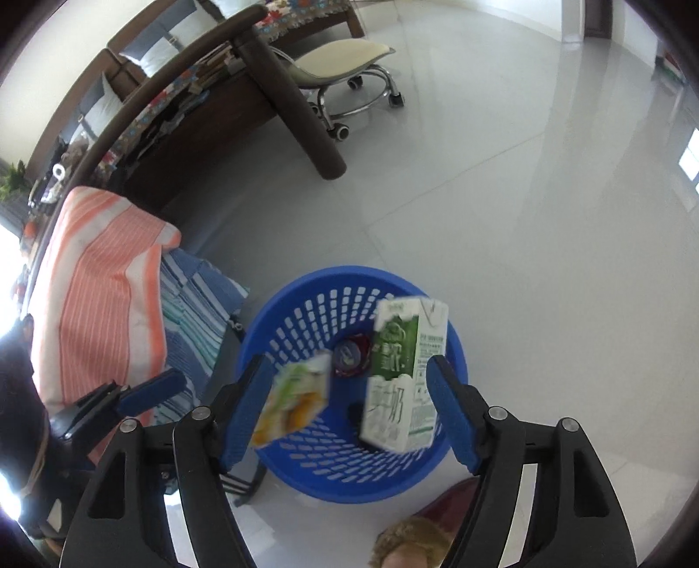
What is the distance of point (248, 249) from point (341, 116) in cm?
45.8

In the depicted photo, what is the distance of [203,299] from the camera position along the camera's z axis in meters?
0.463

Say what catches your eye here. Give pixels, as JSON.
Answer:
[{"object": "blurred yellow-green pack", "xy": [293, 398]}, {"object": "carton", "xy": [404, 376]}]

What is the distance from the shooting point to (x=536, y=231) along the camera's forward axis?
466mm

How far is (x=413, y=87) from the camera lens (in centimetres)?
71.5

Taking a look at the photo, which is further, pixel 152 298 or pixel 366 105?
pixel 366 105

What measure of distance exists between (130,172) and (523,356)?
1.156 meters

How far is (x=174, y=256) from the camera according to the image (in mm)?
406

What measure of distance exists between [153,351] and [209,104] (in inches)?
28.38

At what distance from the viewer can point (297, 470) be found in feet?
0.809

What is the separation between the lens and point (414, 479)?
20.0 cm

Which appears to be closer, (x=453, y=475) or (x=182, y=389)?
(x=182, y=389)

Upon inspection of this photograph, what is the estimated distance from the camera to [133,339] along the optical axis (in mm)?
210

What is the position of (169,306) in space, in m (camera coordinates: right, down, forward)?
(-0.289, 0.027, 0.373)

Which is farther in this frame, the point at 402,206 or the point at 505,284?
the point at 402,206

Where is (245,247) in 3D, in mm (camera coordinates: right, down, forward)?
(-271, -114, 684)

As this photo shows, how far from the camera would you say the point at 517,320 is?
43.2cm

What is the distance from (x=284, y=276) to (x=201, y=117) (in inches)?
21.87
